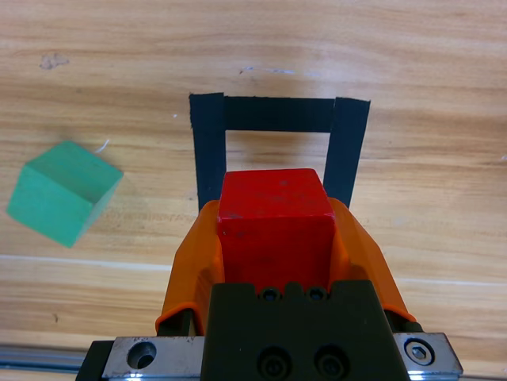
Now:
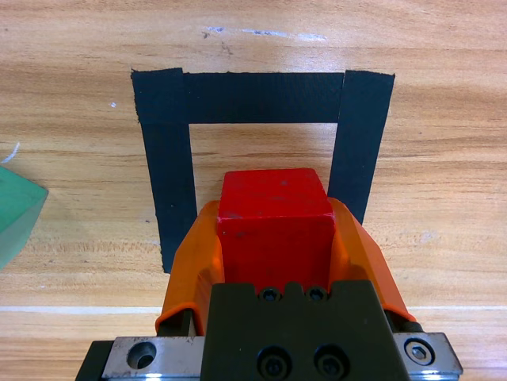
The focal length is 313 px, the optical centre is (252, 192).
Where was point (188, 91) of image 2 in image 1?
[227, 108]
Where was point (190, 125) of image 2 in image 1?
[226, 131]
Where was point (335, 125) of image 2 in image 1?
[328, 134]
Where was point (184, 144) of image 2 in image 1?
[221, 145]
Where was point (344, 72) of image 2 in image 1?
[334, 98]
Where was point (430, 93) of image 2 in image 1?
[396, 114]
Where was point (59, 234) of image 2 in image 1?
[126, 206]
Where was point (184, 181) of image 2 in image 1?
[220, 170]
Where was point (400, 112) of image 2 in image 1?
[375, 127]
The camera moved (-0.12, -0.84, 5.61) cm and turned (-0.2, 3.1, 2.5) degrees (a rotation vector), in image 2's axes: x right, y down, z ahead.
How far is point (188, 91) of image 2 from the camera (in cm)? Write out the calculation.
In image 1: (227, 108)
Lens distortion: small
Corrected for the turn = (227, 108) rotated by (0.2, -3.1, -2.5) degrees = (206, 108)
Parallax in x = 206 - 188 = 18 px
Pixels from centre = 206 - 252 = -46 px
Depth = (focal length * move right - pixels from centre * move ahead) / parallax = (313 * (-0.12) - (-46) * 5.61) / 18 = (-37.56 - (-258.06)) / 18 = 220.5 / 18 = 12.2 cm
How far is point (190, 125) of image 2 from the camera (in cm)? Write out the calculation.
In image 1: (226, 131)
Lens distortion: small
Corrected for the turn = (226, 131) rotated by (0.2, -3.1, -2.5) degrees = (206, 131)
Parallax in x = 206 - 190 = 16 px
Pixels from centre = 206 - 252 = -46 px
Depth = (focal length * move right - pixels from centre * move ahead) / parallax = (313 * (-0.12) - (-46) * 5.61) / 16 = (-37.56 - (-258.06)) / 16 = 220.5 / 16 = 13.8 cm
